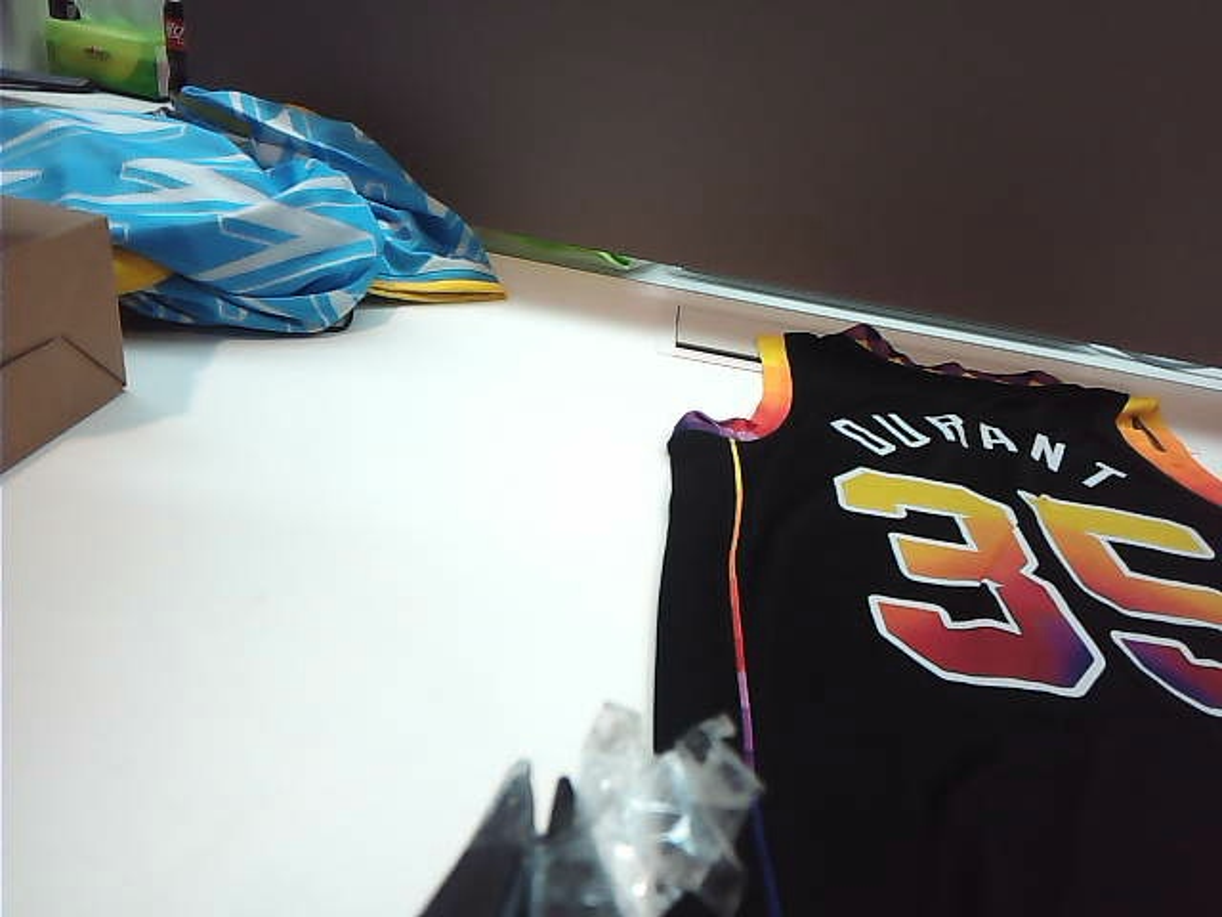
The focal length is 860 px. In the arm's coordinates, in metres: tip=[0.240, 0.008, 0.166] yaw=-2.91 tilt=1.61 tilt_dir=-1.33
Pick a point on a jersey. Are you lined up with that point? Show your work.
Jersey: pixel (955, 767)
Going straight down, the gripper lands: below the image
Gap right in the image ≈ 0.150 m
Gap up in the image ≈ 0.166 m
Image right, in the arm's axes = (cos(yaw), sin(yaw)) = (cos(-2.91), sin(-2.91)) = (-0.973, -0.230)
Image up, in the arm's axes = (-sin(yaw), cos(yaw)) = (0.230, -0.973)
Move = gap right × image right + gap up × image up = 0.150 × (-0.973, -0.230) + 0.166 × (0.230, -0.973) = (-0.108, -0.196) m
Target = tip + move = (0.240, 0.008) + (-0.108, -0.196) = (0.132, -0.188) m
Distance to move = √((-0.108)² + (-0.196)²) = 0.224 m
Lined up (within 0.02 m)? 0.224 ≥ 0.02, so no
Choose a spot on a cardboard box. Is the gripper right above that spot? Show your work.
Cardboard box: pixel (48, 325)
Going straight down, the gripper lands: below the image
Gap right in the image ≈ -0.246 m
Gap up in the image ≈ 0.312 m
Image right, in the arm's axes = (cos(yaw), sin(yaw)) = (cos(-2.91), sin(-2.91)) = (-0.973, -0.230)
Image up, in the arm's axes = (-sin(yaw), cos(yaw)) = (0.230, -0.973)
Move = gap right × image right + gap up × image up = -0.246 × (-0.973, -0.230) + 0.312 × (0.230, -0.973) = (0.311, -0.247) m
Target = tip + move = (0.240, 0.008) + (0.311, -0.247) = (0.551, -0.239) m
Distance to move = √(0.311² + (-0.247)²) = 0.397 m
Lined up (within 0.02 m)? 0.397 ≥ 0.02, so no
